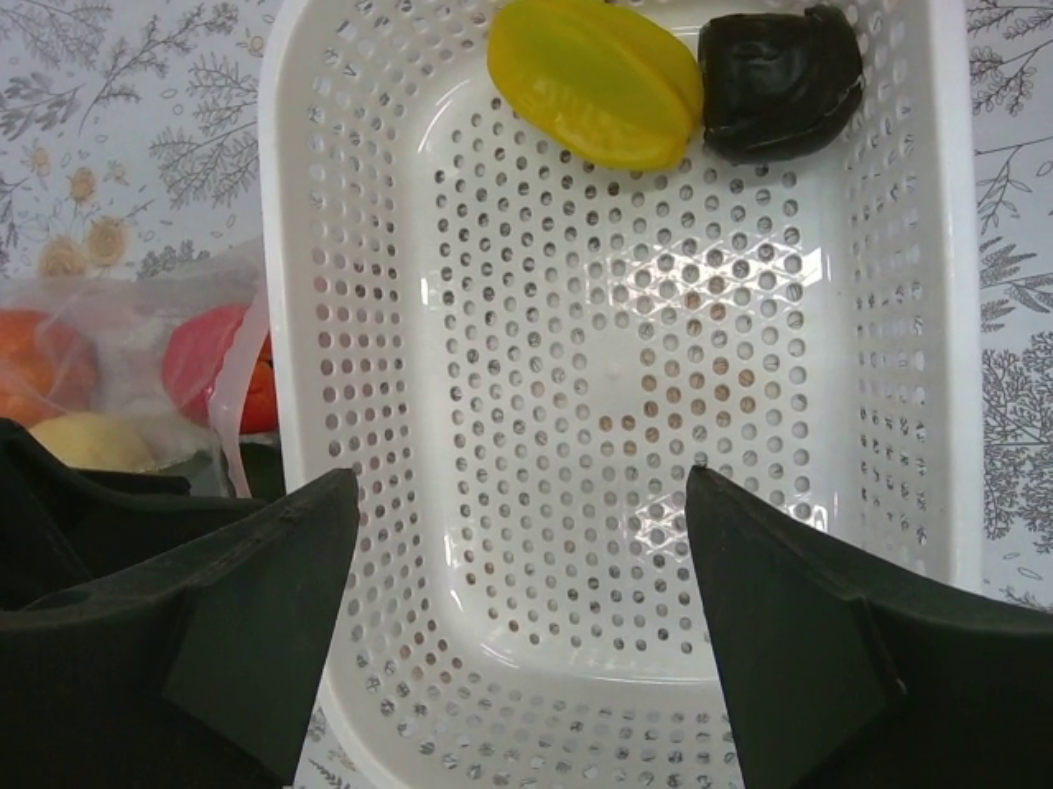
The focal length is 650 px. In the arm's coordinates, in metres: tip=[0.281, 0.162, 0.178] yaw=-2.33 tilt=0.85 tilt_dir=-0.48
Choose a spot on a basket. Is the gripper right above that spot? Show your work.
Basket: at (626, 411)
Going straight down, the gripper lands at: (629, 422)
Gap right in the picture ~ -0.002 m
Gap up in the picture ~ 0.005 m
Picture right, in the arm's axes = (cos(yaw), sin(yaw)) = (cos(-2.33), sin(-2.33)) = (-0.688, -0.725)
Picture up, in the arm's axes = (-sin(yaw), cos(yaw)) = (0.725, -0.688)
Move = gap right * picture right + gap up * picture up = -0.002 * (-0.688, -0.725) + 0.005 * (0.725, -0.688) = (0.005, -0.002) m
Target = tip + move = (0.281, 0.162) + (0.005, -0.002) = (0.286, 0.160) m
Distance to move = sqrt(0.005**2 + (-0.002)**2) = 0.005 m
Lined up (within 0.02 m)? 0.005 < 0.02, so yes
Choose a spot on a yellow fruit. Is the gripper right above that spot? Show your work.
Yellow fruit: at (596, 83)
Going straight down, the gripper lands at: (629, 422)
Gap right in the picture ~ -0.006 m
Gap up in the picture ~ 0.134 m
Picture right, in the arm's axes = (cos(yaw), sin(yaw)) = (cos(-2.33), sin(-2.33)) = (-0.688, -0.725)
Picture up, in the arm's axes = (-sin(yaw), cos(yaw)) = (0.725, -0.688)
Move = gap right * picture right + gap up * picture up = -0.006 * (-0.688, -0.725) + 0.134 * (0.725, -0.688) = (0.101, -0.088) m
Target = tip + move = (0.281, 0.162) + (0.101, -0.088) = (0.382, 0.074) m
Distance to move = sqrt(0.101**2 + (-0.088)**2) = 0.134 m
Lined up (within 0.02 m)? 0.134 >= 0.02, so no
